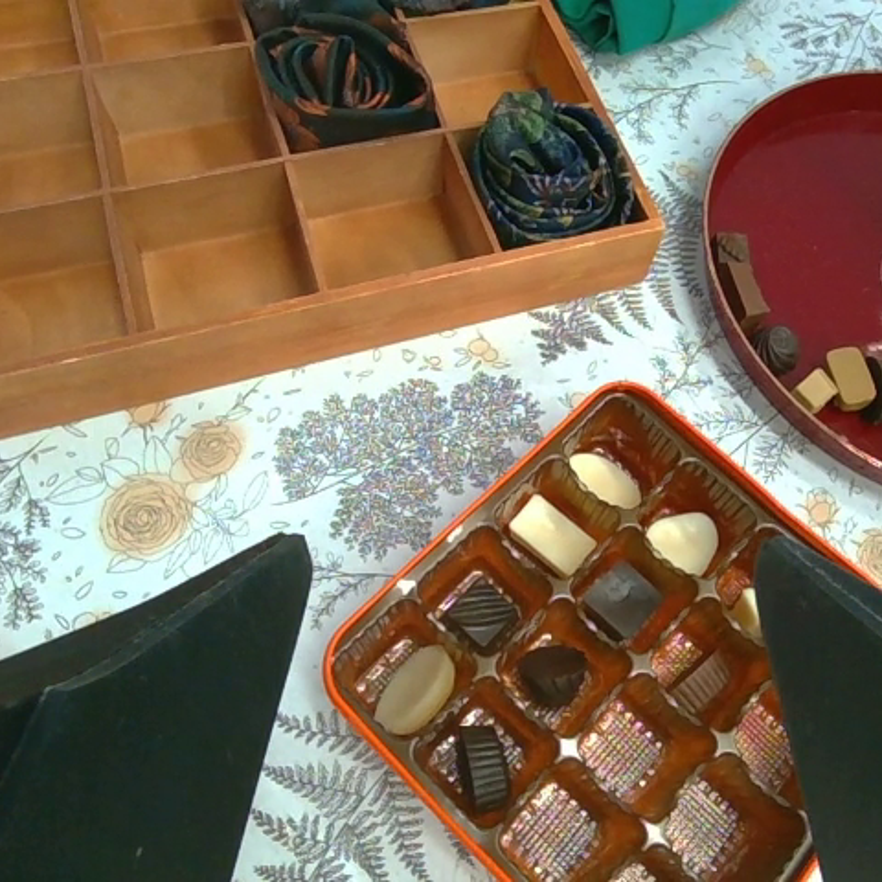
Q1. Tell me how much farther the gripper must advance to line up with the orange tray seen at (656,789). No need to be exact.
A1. 0.02 m

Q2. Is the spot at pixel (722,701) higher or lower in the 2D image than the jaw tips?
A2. lower

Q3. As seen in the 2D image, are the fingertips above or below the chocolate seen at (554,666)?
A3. above

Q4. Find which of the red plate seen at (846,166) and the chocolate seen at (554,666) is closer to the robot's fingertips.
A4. the chocolate

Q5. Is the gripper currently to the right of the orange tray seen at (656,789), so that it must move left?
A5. no

